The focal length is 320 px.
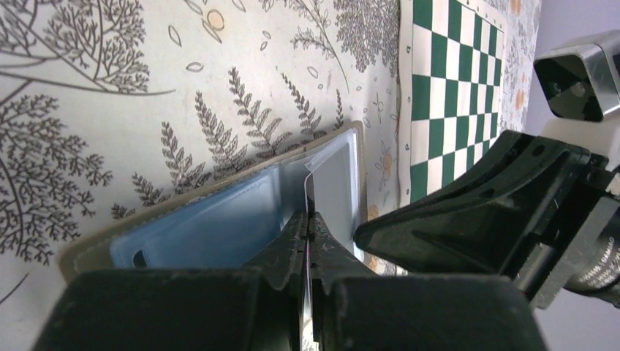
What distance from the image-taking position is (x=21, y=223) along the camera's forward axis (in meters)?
0.087

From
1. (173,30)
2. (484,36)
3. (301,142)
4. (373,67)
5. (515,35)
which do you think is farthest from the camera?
(515,35)

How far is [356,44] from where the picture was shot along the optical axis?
0.631 feet

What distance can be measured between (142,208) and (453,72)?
12.22 inches

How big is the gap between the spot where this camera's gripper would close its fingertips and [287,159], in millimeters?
30

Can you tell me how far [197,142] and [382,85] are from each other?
14.4cm

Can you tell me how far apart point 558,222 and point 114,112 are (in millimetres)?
208

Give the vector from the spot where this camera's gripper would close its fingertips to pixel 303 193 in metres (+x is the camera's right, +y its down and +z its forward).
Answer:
(-0.002, -0.012, 0.006)

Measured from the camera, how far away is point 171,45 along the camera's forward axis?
0.111m

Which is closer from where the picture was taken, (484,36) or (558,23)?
(484,36)

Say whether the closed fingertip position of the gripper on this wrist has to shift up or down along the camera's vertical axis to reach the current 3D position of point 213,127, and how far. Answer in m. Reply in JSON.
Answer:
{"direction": "up", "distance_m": 0.039}

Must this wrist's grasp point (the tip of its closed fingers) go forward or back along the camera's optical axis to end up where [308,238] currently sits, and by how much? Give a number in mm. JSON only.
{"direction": "back", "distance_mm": 37}

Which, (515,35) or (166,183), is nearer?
(166,183)

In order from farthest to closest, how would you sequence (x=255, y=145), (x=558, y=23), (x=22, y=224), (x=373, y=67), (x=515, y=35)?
(x=558, y=23) → (x=515, y=35) → (x=373, y=67) → (x=255, y=145) → (x=22, y=224)

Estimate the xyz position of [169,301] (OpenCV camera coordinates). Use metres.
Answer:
(-0.014, 0.012, 0.032)

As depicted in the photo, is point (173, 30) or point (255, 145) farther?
point (255, 145)

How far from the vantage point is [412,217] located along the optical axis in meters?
0.183

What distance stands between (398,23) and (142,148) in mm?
199

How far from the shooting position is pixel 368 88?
206 millimetres

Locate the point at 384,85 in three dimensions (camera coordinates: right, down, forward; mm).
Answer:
(51, -65, 221)

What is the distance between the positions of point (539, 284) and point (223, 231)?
0.163 m

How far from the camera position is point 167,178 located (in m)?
0.115

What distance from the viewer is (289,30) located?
15.1 centimetres

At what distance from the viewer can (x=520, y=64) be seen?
56.3 centimetres

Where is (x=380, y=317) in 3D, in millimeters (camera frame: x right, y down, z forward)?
(7, 14, 31)

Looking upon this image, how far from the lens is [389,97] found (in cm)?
22.8

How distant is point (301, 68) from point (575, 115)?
16.7 cm
